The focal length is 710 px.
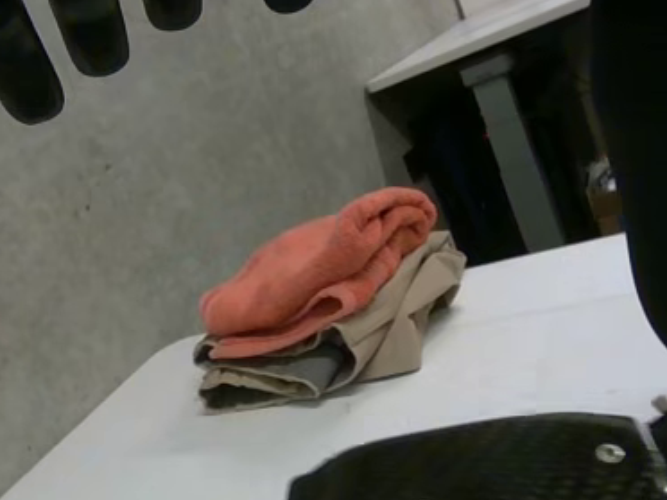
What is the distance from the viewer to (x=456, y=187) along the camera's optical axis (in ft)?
6.19

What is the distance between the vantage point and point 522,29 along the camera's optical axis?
163.7 centimetres

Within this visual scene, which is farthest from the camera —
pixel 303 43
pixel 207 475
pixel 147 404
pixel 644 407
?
pixel 303 43

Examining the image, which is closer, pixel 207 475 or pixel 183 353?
pixel 207 475

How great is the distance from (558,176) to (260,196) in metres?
0.92

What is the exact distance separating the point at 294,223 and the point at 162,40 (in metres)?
0.40

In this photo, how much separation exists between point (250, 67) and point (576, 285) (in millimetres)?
873

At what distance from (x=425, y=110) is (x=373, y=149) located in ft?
1.07

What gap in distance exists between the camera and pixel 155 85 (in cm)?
106.6

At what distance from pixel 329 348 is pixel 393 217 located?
0.14 meters

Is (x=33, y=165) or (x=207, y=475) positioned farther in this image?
(x=33, y=165)

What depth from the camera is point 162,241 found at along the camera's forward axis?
1.00 metres

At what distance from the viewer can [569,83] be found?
6.084 ft

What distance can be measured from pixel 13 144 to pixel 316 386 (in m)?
0.50

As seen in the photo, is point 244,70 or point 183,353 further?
point 244,70

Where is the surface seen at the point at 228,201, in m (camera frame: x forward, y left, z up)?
(1.160, 0.173, 0.079)

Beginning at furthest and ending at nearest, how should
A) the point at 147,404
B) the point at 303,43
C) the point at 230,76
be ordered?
the point at 303,43
the point at 230,76
the point at 147,404

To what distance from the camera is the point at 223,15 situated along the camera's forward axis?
50.21 inches

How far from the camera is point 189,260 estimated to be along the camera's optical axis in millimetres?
1041

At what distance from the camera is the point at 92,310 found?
0.86m

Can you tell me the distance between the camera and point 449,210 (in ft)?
6.34

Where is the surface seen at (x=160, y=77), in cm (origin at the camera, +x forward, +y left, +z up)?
(108.4, 26.7, 26.4)

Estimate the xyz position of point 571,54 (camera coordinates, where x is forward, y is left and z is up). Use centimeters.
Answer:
(181.4, -59.8, 49.2)
